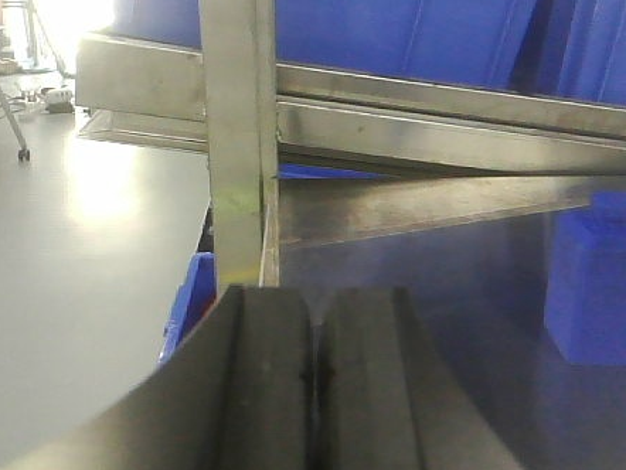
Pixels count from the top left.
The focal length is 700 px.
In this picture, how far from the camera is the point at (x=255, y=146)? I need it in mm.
634mm.
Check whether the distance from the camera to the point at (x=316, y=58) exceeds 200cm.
no
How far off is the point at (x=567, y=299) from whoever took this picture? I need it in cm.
Approximately 38cm.
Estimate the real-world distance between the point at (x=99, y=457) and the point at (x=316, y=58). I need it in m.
Just about 0.69m.
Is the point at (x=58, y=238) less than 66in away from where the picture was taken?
no
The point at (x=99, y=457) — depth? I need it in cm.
Around 7cm.
